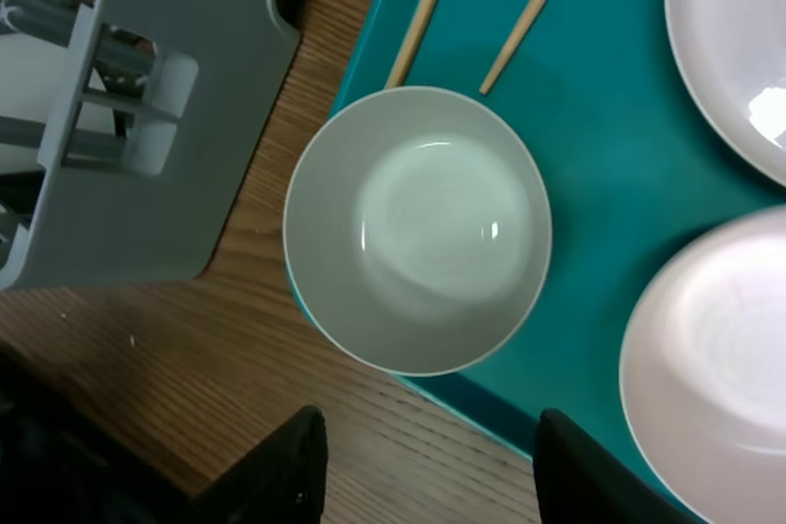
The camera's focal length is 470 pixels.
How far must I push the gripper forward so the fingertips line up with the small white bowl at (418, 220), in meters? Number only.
0.15
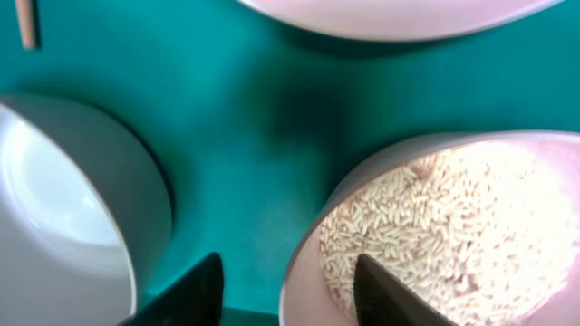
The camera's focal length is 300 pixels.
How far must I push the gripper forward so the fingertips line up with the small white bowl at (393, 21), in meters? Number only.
0.03
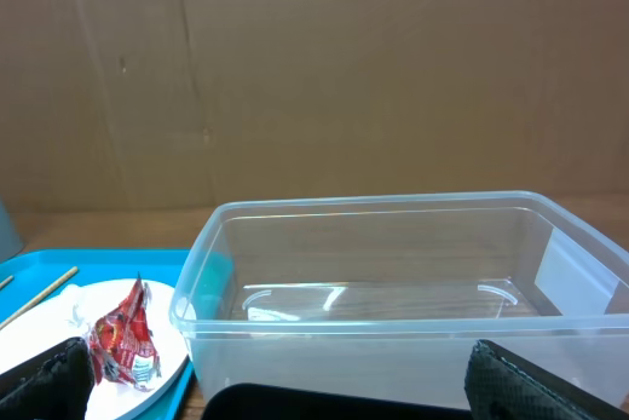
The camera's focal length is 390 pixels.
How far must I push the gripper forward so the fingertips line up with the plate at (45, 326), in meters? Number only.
0.23
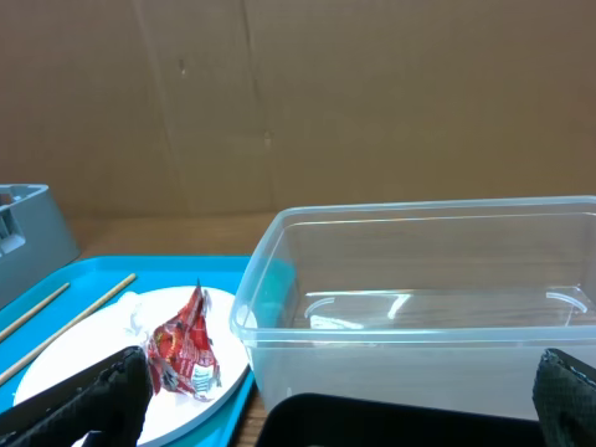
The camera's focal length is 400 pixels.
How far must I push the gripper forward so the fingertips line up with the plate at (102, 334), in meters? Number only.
0.23
